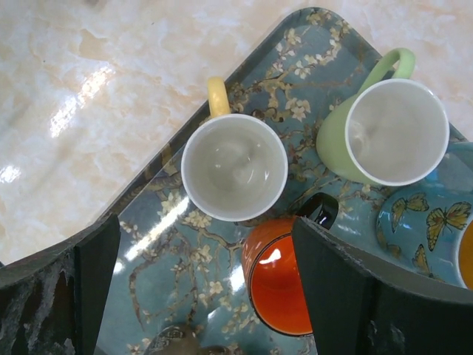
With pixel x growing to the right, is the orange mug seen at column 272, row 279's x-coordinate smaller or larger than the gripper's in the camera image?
larger
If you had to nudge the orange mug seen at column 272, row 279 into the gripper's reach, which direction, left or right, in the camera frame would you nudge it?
left
